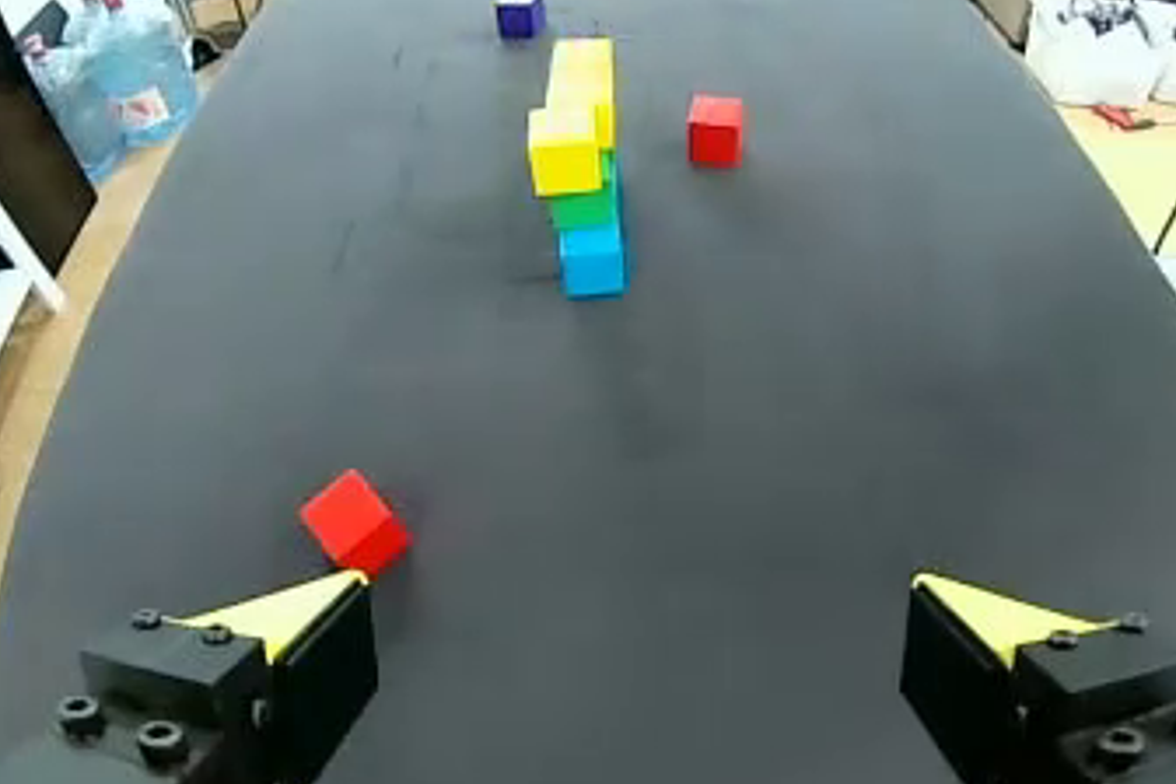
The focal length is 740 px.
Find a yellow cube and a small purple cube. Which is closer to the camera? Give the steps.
Yellow cube: at (558, 134), depth ≈ 32.6 cm
Small purple cube: at (519, 12), depth ≈ 53.8 cm
Comparison: 32.6 < 53.8
Closer to the camera: yellow cube
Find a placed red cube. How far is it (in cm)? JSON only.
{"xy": [348, 512], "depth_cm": 27.8}
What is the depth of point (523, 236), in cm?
41.1
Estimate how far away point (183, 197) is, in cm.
45.5
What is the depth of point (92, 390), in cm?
35.0
